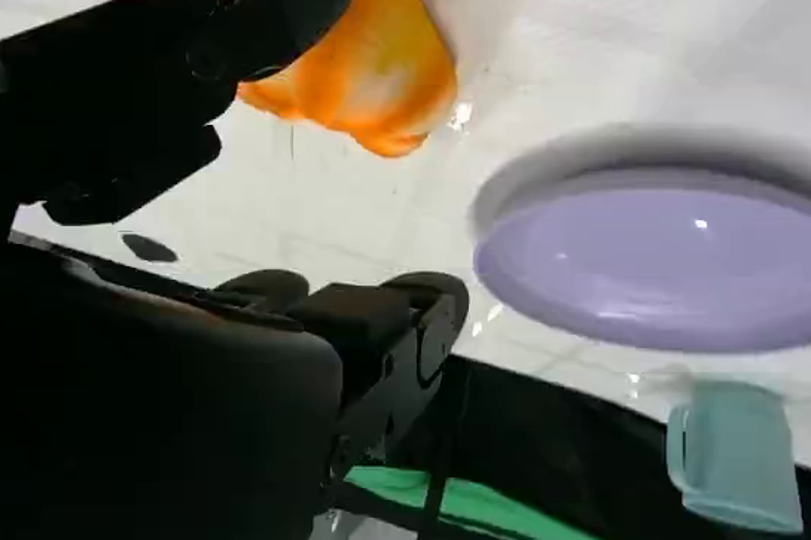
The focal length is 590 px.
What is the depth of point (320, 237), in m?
0.427
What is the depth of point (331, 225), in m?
0.406
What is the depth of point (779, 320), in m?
0.333
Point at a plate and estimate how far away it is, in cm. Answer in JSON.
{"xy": [662, 259], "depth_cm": 33.3}
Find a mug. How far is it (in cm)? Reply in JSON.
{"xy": [737, 458], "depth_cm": 43.8}
